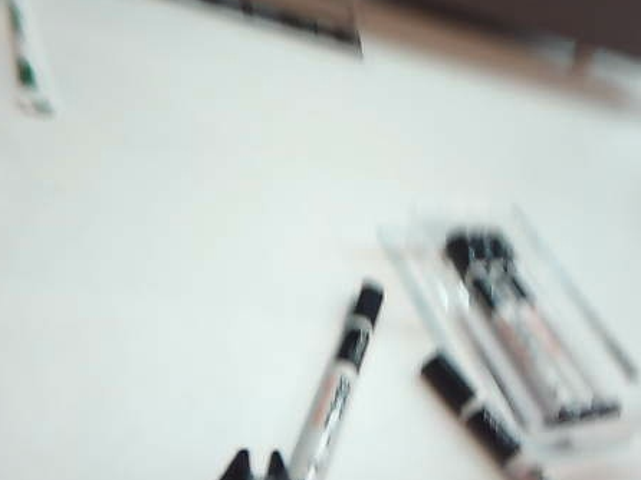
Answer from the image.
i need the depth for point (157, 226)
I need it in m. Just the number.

0.368

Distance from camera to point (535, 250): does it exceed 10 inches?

yes

